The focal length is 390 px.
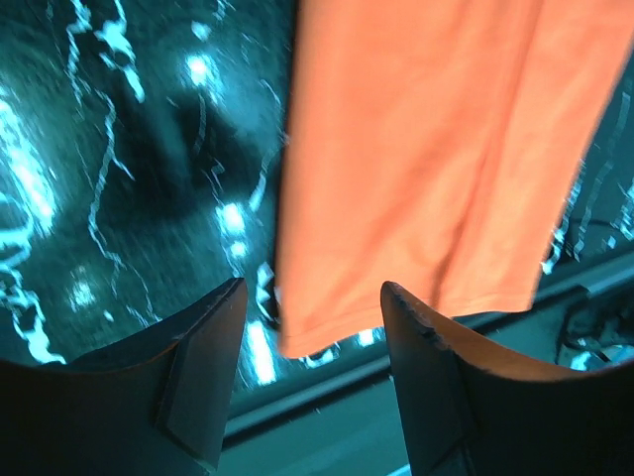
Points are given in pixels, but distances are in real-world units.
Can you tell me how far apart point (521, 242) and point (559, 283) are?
108mm

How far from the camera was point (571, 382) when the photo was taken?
1.65 inches

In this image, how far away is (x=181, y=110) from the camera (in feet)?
0.52

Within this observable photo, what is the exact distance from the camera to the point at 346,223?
0.697 feet

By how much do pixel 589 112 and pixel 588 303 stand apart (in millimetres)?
198

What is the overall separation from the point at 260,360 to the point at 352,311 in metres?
0.06

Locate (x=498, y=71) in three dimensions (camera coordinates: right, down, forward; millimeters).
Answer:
(100, -94, 213)

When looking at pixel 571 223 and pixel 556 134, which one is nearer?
pixel 556 134

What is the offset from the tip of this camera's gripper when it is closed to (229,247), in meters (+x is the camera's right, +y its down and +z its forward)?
(-0.043, -0.016, 0.044)

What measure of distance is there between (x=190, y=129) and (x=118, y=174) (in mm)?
35

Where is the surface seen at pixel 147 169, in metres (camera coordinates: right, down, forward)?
(-0.073, -0.031, 0.163)

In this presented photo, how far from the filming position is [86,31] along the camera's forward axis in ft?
0.45

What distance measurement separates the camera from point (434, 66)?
196 mm

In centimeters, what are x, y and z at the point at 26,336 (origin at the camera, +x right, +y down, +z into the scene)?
(-13.0, 4.2, 16.9)

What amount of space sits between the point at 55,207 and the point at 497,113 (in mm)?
232

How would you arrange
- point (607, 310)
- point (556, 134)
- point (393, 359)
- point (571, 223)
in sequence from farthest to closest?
point (607, 310) → point (571, 223) → point (556, 134) → point (393, 359)

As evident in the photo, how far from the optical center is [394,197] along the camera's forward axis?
21.9 centimetres

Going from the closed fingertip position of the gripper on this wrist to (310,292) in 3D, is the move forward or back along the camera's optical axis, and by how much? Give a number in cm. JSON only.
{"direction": "forward", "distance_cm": 6.5}

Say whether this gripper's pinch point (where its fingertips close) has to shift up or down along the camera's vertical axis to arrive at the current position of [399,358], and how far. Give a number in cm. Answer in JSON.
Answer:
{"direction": "down", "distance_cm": 1.8}

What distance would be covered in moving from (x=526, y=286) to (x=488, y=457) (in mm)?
266

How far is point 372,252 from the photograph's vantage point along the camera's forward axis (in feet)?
0.75

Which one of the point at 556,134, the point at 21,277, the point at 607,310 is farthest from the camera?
the point at 607,310

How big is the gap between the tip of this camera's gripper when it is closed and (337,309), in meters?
0.08

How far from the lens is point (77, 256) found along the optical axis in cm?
16.5

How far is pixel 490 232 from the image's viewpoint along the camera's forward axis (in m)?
0.26

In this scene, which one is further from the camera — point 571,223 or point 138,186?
point 571,223

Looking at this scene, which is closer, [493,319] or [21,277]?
[21,277]
